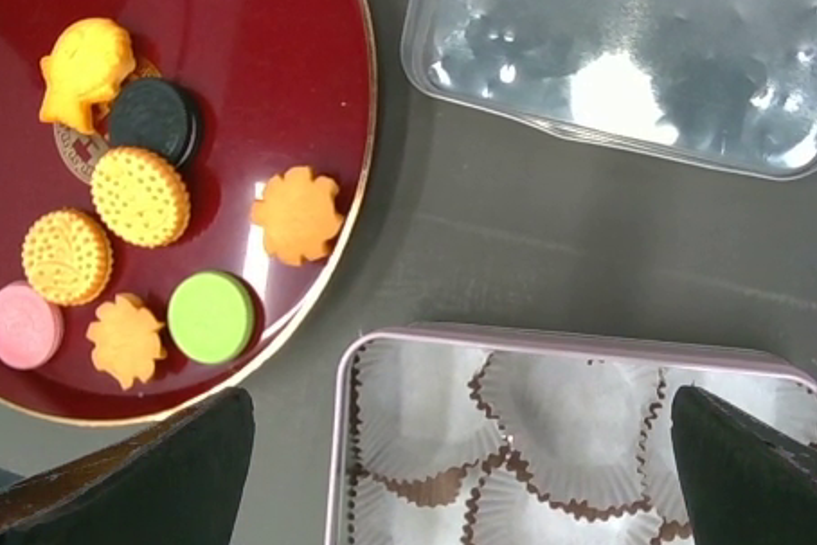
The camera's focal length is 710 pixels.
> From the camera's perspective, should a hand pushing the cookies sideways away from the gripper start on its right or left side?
right
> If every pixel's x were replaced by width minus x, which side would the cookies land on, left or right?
right
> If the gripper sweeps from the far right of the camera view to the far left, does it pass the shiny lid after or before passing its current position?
before
